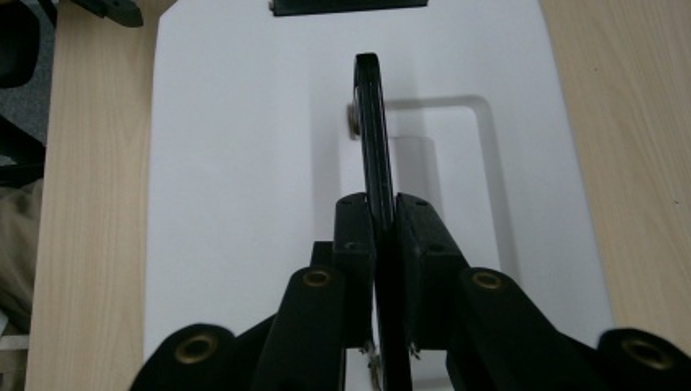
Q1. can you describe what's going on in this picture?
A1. a black robot gripper is holding a thin, dark, flat object upright between its jaws. below it is a large white panel with a recessed outline, lying on a light wood surface. there's a dark item at the top edge and some dark furniture off to the left.

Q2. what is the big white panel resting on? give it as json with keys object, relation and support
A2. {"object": "white panel", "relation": "on", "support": "wooden table"}

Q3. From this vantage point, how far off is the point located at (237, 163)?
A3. Close to 134 millimetres.

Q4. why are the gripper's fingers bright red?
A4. they're not red, they're black

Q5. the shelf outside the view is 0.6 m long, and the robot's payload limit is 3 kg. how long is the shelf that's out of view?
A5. 0.6 m

